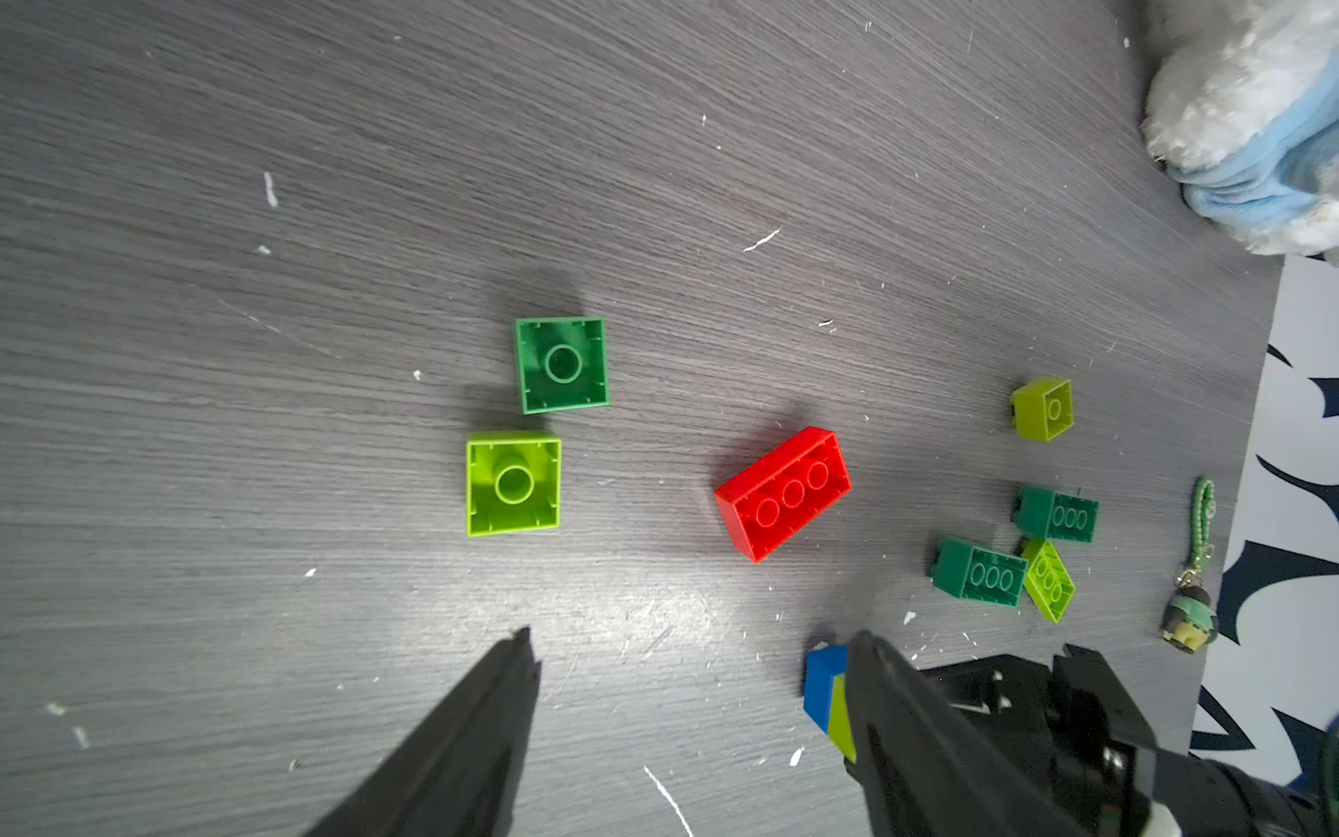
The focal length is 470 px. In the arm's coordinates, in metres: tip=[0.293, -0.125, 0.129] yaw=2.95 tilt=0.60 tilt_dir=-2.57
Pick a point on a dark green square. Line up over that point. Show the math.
Dark green square: pixel (560, 344)
Going straight down, the gripper lands at: (561, 512)
Error right in the picture ~ -0.003 m
Error up in the picture ~ 0.066 m
Picture right, in the arm's axes = (cos(yaw), sin(yaw)) = (cos(2.95), sin(2.95)) = (-0.982, 0.190)
Picture up, in the arm's axes = (-sin(yaw), cos(yaw)) = (-0.190, -0.982)
Move = error right * picture right + error up * picture up = -0.003 * (-0.982, 0.190) + 0.066 * (-0.190, -0.982) = (-0.010, -0.065) m
Target = tip + move = (0.293, -0.125) + (-0.010, -0.065) = (0.283, -0.190) m
Length of the move = sqrt((-0.010)**2 + (-0.065)**2) = 0.066 m
Lined up before moving (within 0.02 m)? 0.066 >= 0.02, so no
